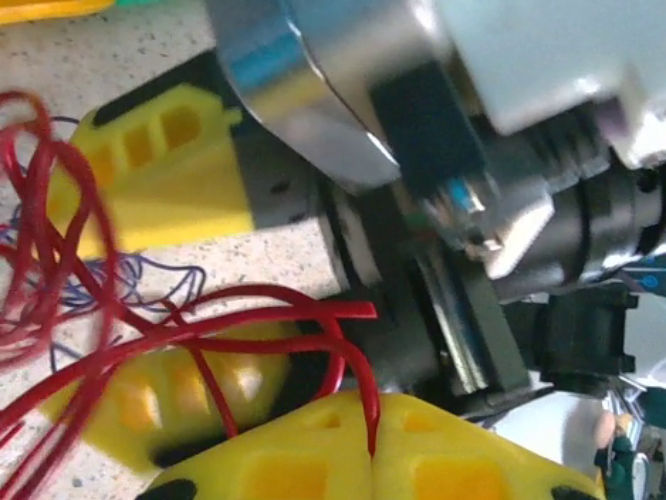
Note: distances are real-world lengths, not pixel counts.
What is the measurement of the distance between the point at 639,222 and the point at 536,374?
1.176ft

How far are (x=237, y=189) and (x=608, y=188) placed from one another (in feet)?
0.31

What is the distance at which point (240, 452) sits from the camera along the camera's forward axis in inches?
2.84

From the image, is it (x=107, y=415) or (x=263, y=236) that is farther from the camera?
(x=263, y=236)

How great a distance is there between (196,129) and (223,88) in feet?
0.04

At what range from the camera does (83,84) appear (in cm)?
25.0

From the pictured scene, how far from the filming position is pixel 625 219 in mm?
138

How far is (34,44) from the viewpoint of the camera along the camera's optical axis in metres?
0.23

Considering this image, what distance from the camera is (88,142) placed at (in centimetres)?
13.6

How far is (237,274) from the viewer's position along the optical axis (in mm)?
316

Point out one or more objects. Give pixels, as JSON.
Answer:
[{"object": "red cable", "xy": [193, 321]}]

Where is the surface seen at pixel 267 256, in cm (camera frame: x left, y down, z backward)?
(3.8, 0.3, -33.2)

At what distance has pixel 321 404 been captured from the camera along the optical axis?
0.09 meters

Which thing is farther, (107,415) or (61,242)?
(61,242)

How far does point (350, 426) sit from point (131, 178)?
0.09 m

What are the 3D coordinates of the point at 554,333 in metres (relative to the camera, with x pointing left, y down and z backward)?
(-0.181, 0.067, -0.444)

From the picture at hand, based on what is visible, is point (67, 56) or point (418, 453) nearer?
point (418, 453)

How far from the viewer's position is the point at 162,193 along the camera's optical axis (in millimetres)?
137
